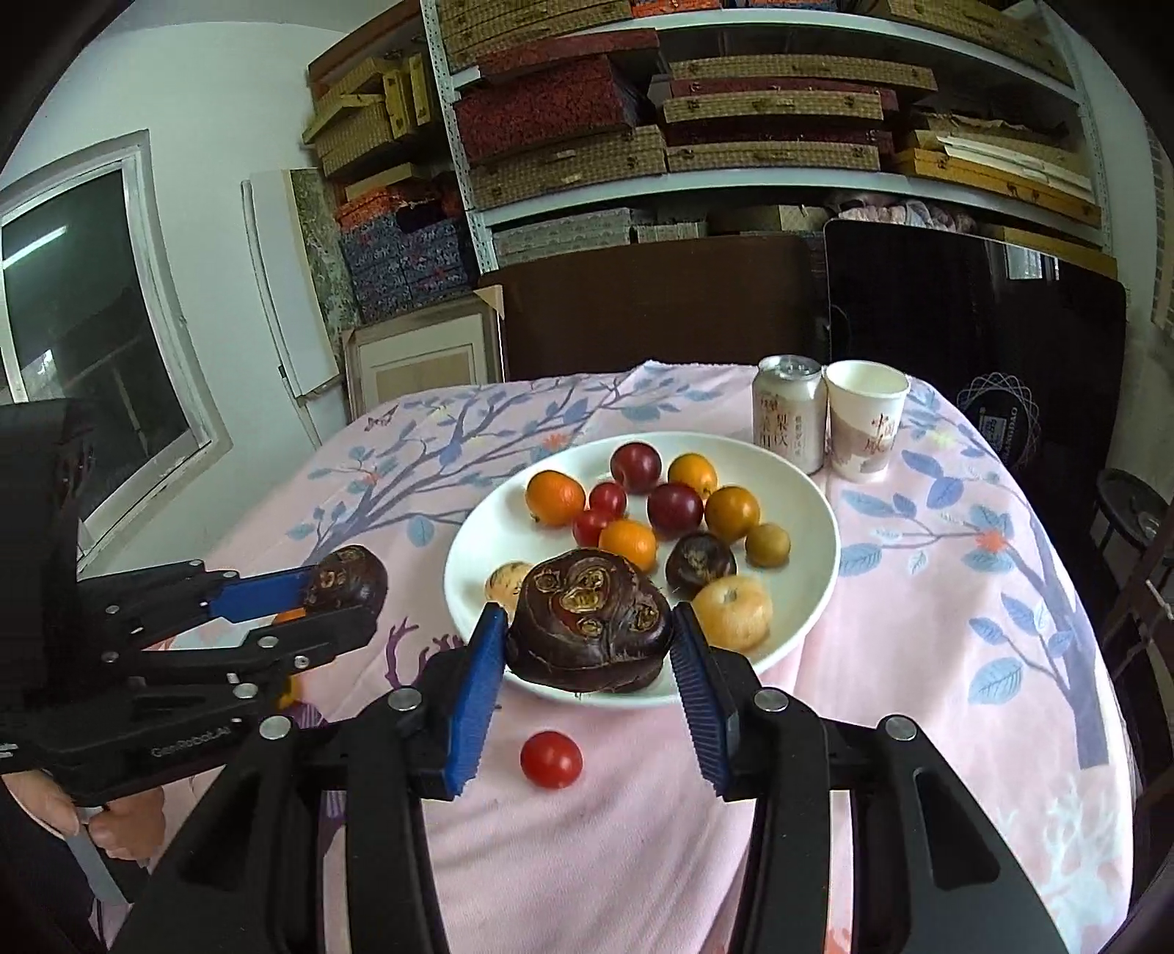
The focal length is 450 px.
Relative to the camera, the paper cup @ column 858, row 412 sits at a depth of 28.9 centimeters.
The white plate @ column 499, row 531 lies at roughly 33.6 centimeters from the camera.
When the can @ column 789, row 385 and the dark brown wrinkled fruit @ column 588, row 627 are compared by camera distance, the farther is the can.
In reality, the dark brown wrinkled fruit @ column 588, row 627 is 4.0 centimeters wide.
